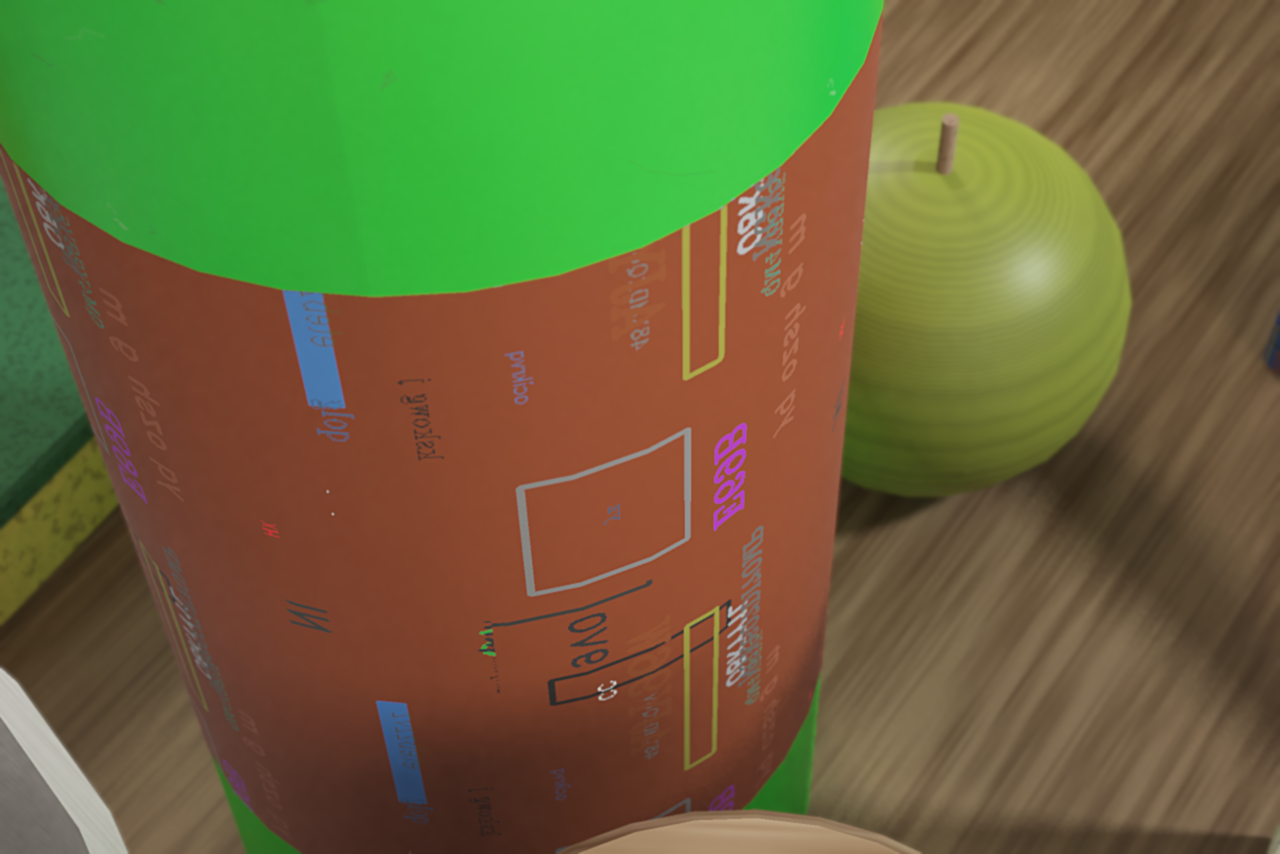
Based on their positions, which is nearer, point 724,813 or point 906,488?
point 724,813

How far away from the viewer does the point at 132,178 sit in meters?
0.170

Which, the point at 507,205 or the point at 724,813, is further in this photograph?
the point at 724,813

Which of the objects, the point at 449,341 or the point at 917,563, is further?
the point at 917,563

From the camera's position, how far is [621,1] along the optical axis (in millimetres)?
155

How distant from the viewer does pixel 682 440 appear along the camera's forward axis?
20.0cm

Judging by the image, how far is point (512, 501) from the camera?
19.7 centimetres

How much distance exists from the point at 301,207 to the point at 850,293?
72 millimetres

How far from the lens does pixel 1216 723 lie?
0.324 metres

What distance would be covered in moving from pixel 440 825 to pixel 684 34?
11.8cm

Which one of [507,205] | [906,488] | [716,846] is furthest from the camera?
[906,488]

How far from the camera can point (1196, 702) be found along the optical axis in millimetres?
326

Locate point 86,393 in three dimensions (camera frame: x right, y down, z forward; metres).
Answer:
(-0.057, -0.003, 0.215)

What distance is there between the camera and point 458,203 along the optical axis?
6.52 inches

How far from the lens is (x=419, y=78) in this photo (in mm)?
155

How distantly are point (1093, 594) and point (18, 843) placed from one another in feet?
0.585

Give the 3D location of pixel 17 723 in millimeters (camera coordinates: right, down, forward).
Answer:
(-58, 28, 195)

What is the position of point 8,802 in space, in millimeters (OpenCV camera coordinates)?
(-67, 40, 221)

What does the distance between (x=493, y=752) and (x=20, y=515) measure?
12.8 cm

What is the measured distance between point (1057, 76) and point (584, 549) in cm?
24.0

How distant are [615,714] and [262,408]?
0.064 m

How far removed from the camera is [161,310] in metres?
0.183

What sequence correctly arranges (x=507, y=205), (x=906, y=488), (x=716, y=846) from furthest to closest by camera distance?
(x=906, y=488) > (x=716, y=846) > (x=507, y=205)
